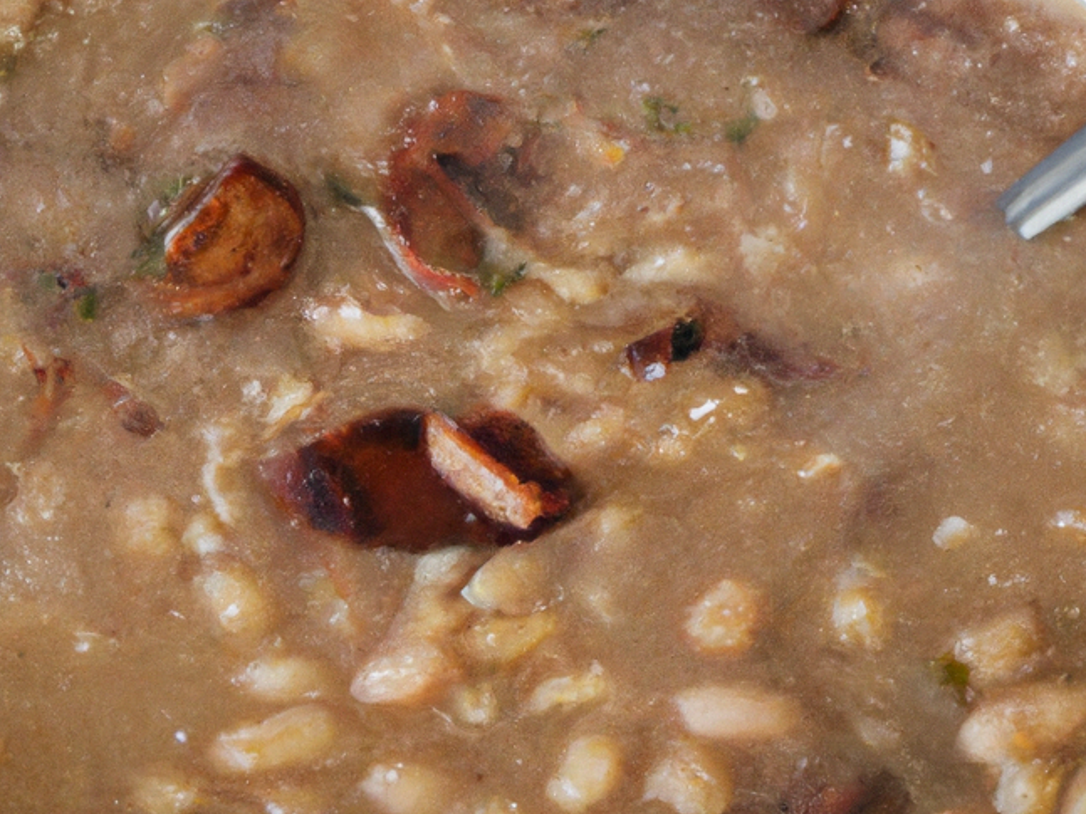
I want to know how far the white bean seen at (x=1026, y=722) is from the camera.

It's 222 millimeters away.

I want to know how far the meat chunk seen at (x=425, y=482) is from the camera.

It's 223 millimeters away.

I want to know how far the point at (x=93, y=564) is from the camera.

It's 223 millimeters away.

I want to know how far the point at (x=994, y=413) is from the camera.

It's 225 millimeters away.

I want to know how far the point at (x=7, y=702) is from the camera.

It's 224 millimeters away.

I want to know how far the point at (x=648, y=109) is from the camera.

It's 224 millimeters away.

